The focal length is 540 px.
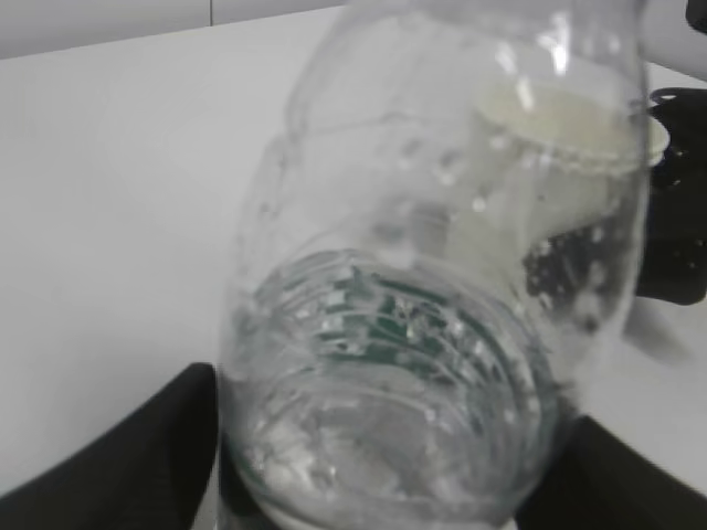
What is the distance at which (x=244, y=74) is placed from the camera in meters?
0.407

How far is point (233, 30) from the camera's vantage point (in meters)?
0.482

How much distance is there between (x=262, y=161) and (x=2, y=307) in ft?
0.501

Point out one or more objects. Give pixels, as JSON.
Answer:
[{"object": "bottle", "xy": [420, 331]}, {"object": "cup", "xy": [574, 122]}]

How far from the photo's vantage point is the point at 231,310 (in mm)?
211

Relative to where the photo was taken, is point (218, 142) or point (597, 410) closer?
point (597, 410)

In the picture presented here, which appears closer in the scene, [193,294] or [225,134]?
[193,294]

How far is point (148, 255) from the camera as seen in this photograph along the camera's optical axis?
0.230 m

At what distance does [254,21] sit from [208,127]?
0.753ft

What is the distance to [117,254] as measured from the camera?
228 mm

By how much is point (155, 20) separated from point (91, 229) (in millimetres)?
299

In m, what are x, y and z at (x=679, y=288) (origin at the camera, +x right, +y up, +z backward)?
(0.130, -0.017, -0.218)

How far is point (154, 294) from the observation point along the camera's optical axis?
21.4 cm

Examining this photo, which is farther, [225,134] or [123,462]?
[225,134]

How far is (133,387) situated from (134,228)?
88 millimetres

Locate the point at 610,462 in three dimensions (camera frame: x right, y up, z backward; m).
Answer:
(0.039, -0.032, -0.083)

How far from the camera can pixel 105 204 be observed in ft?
0.831

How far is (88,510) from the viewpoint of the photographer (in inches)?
2.66
